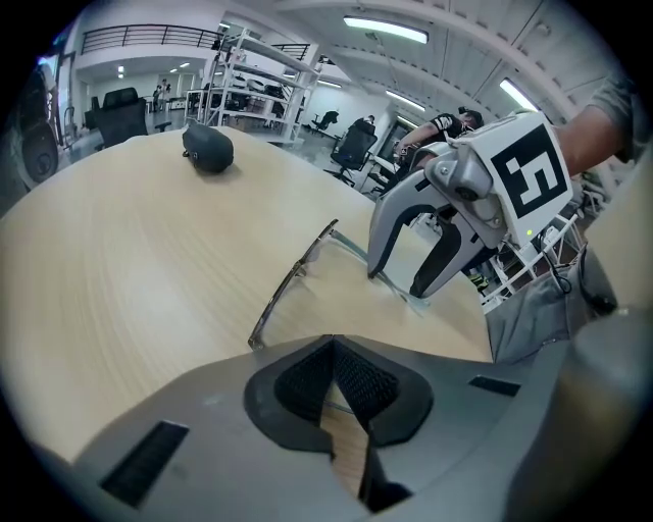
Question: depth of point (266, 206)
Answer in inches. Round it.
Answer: 8 inches

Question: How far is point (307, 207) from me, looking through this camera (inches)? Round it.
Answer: 9 inches

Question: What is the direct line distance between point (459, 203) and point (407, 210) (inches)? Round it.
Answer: 2 inches

